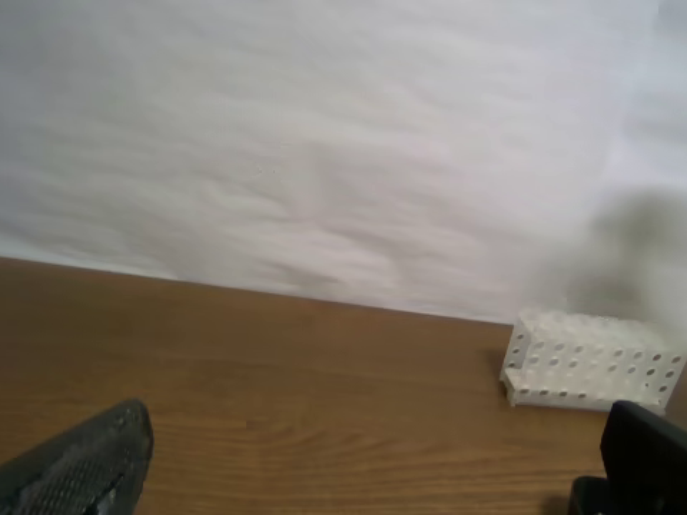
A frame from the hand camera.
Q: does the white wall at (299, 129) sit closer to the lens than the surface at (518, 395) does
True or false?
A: False
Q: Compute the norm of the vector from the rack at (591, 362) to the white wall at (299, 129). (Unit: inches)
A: 17.1in
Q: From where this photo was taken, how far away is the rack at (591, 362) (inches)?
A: 18.8in
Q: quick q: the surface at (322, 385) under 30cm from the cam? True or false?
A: False
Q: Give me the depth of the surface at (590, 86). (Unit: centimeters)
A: 53.4cm
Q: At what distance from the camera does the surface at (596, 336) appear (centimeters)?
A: 47.9cm
